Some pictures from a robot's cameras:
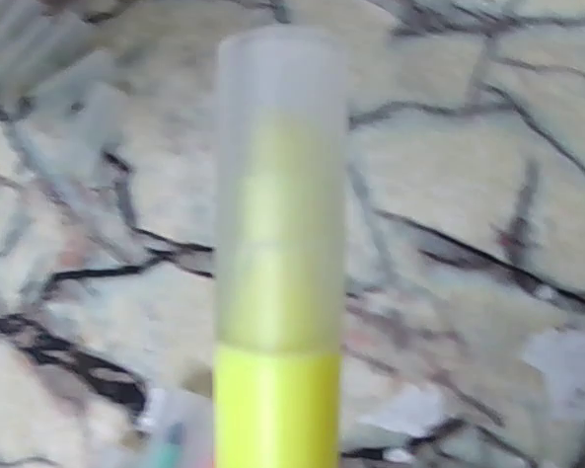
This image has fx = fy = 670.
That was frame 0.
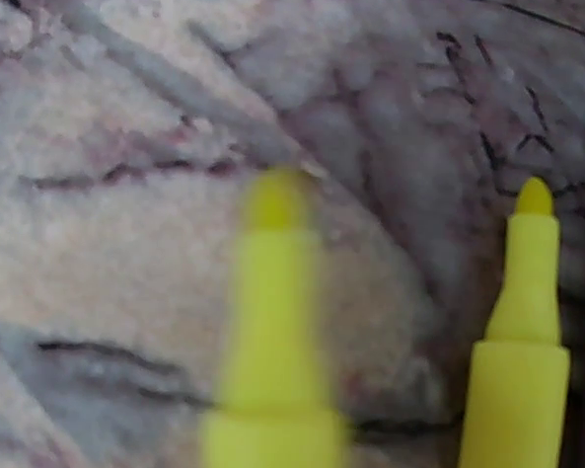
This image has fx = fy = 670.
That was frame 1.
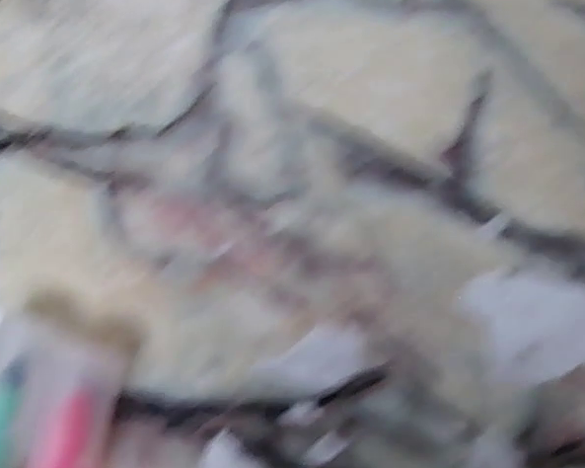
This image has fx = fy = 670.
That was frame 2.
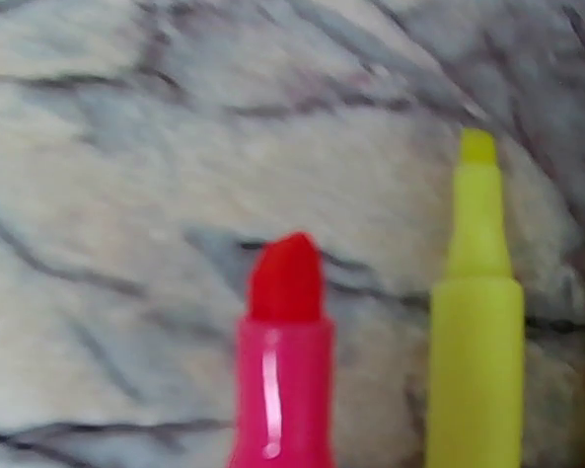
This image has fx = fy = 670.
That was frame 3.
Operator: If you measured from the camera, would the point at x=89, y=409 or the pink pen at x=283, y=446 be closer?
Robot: The pink pen at x=283, y=446, I think.
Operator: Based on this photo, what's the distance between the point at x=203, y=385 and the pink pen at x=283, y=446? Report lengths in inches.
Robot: The distance is about 2.3 inches.
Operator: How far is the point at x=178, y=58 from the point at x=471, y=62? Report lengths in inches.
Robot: It comes to 2.2 inches.
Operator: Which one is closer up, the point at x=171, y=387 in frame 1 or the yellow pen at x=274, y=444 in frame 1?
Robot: Pretty sure it's the yellow pen at x=274, y=444 in frame 1.
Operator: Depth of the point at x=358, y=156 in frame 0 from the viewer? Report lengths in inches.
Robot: About 7.9 inches.
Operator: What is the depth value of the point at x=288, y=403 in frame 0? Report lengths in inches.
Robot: 2.7 inches.
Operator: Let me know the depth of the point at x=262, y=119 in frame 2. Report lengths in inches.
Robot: Depth: 6.0 inches.
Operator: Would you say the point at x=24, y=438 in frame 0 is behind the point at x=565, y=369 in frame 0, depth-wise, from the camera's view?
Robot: Yes
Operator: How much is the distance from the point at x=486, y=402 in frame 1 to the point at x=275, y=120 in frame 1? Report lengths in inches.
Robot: Looks like 2.1 inches.
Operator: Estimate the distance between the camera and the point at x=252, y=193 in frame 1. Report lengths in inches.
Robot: Estimated at 3.9 inches.
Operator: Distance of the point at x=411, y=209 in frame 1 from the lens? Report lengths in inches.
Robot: Maybe 4.0 inches.
